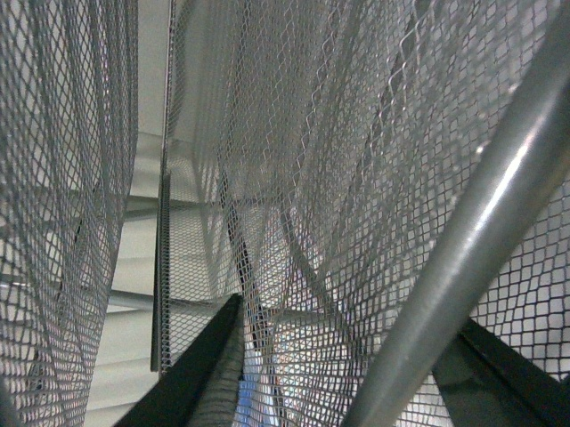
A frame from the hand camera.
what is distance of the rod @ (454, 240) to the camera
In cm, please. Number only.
7.5
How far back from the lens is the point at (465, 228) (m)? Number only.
0.073
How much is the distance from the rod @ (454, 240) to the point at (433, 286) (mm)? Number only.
13
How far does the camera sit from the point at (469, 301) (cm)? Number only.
7.9
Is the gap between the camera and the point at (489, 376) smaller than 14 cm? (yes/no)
yes
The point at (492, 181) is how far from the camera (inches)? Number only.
2.8
